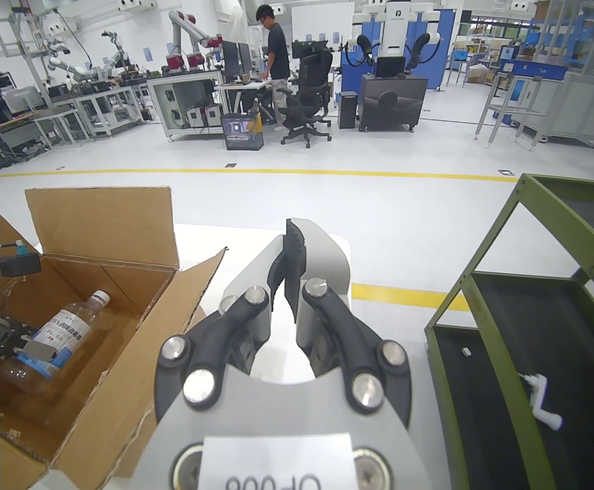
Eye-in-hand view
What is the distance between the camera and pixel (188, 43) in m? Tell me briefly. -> 3.33 meters.
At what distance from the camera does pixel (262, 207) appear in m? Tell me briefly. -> Roughly 1.82 meters from the viewpoint.
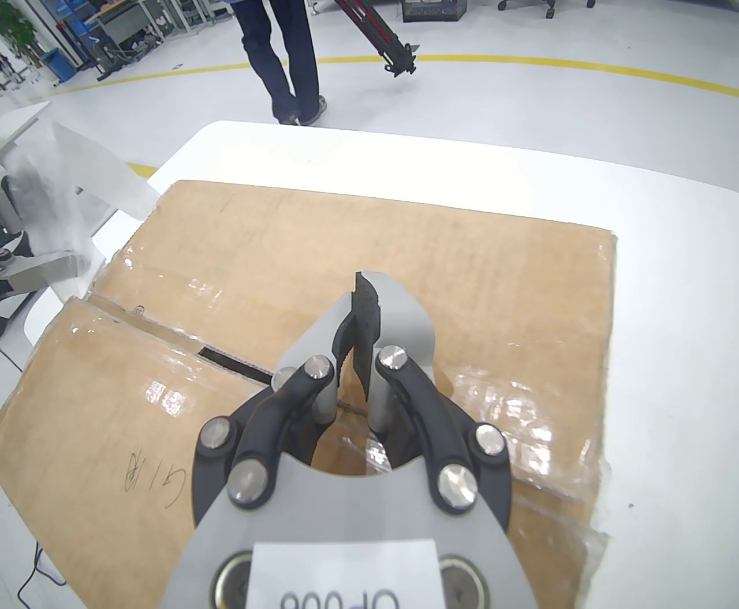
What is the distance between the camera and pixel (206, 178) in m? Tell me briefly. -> 0.53 meters.
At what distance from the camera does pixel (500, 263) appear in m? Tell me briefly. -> Roughly 0.13 meters from the viewpoint.
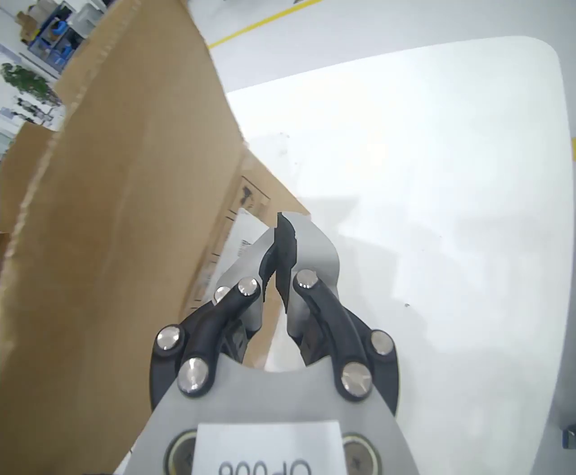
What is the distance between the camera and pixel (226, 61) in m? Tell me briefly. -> 1.91 meters.
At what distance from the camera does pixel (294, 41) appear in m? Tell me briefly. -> Roughly 1.49 meters from the viewpoint.
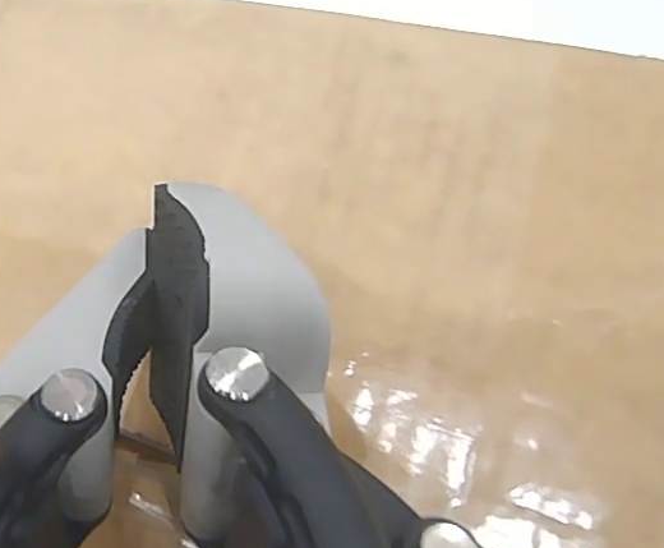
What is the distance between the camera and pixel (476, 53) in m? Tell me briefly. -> 0.16 meters.
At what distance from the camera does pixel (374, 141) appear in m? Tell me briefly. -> Roughly 0.15 meters from the viewpoint.
